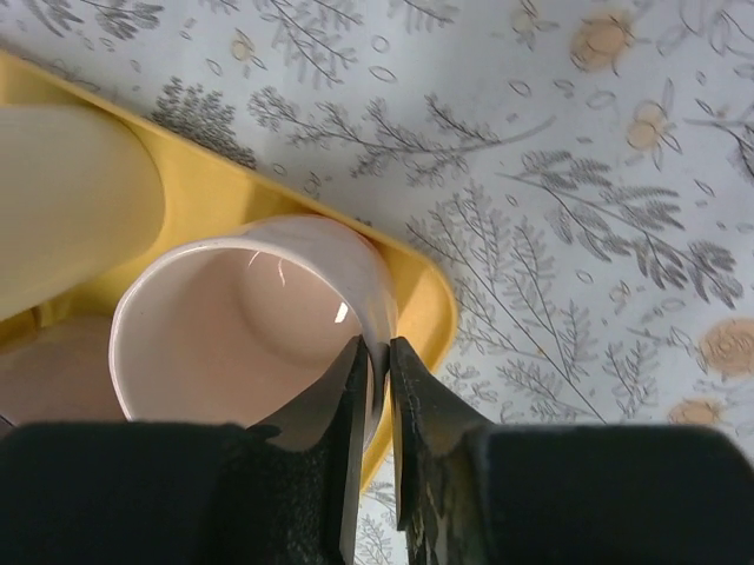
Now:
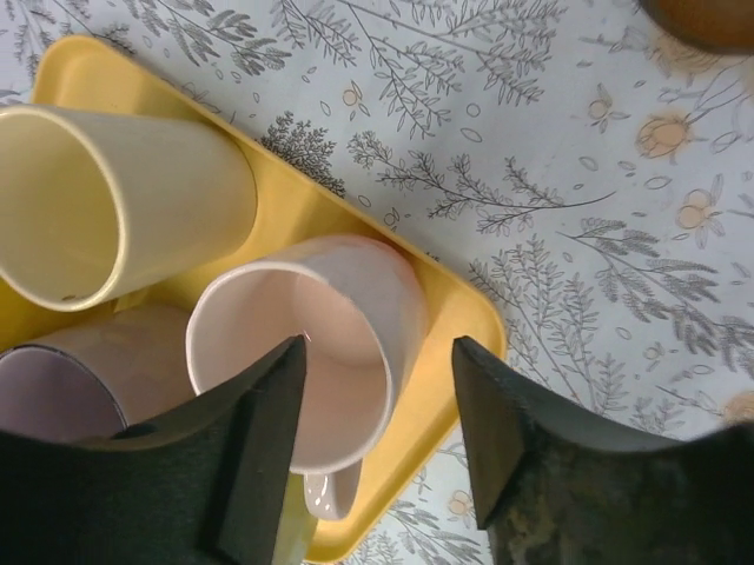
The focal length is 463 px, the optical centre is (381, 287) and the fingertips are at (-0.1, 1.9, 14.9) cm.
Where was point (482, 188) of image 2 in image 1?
[405, 135]
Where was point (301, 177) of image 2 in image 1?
[204, 153]
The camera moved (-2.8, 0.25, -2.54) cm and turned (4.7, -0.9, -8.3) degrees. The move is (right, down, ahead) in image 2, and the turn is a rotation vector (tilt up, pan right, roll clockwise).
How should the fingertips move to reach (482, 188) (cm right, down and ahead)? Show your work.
Match in image 1: (405, 135)
Lens distortion: small
Corrected for the turn = (405, 135) rotated by (-4.7, 0.9, 8.3) degrees = (430, 181)
Shift in x = 430 - 482 = -52 px
Pixels from centre = 430 - 381 = 49 px
Depth = (focal length * move right - pixels from centre * move ahead) / shift = (463 * (-2.8) - 49 * (-2.54)) / (-52) = (-1296.4 - (-124.46)) / (-52) = -1171.94 / (-52) = 22.5 cm
Right of the camera = (x - centre x) * depth / focal length = (482 - 381) * 22.5 / 463 = 4.9 cm
Down from the camera = (y - centre y) * depth / focal length = (188 - 287) * 22.5 / 463 = -4.8 cm
Offset = (right, down, depth) - fingertips = (4.9, -4.8, 22.5) - (-0.1, 1.9, 14.9) = (5.0, -6.7, 7.6) cm
Between the fingers? no
